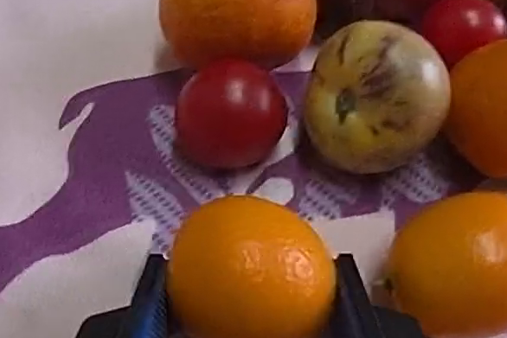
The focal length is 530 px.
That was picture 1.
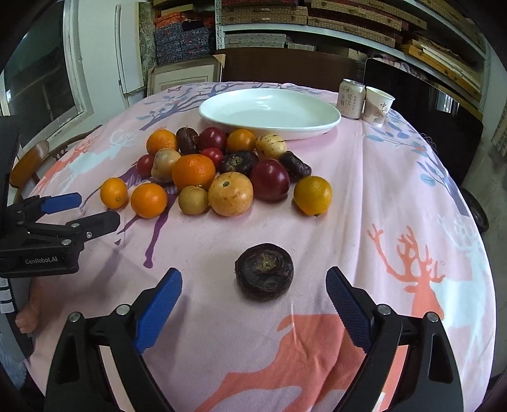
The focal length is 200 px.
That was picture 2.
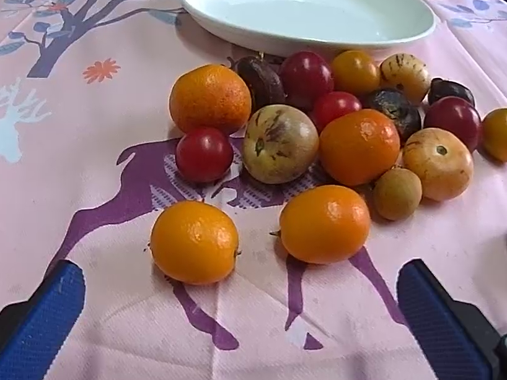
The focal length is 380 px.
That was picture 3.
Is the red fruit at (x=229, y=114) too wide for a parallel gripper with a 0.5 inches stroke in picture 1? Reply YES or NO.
YES
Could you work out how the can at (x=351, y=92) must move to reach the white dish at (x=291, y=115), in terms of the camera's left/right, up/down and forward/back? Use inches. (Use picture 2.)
5.5 inches to the left / 2.9 inches down / 0.7 inches forward
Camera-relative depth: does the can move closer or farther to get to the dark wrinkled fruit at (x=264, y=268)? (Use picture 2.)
closer
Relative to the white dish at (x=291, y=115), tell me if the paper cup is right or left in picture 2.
right
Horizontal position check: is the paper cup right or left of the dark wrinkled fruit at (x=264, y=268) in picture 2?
right
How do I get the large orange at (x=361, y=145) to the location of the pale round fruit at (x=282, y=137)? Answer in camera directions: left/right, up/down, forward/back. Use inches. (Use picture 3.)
1.6 inches to the left / 0.1 inches up / 0.0 inches back
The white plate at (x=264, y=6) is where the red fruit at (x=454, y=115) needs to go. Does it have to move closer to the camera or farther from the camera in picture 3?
farther
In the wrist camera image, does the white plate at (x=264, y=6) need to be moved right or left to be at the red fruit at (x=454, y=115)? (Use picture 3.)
right
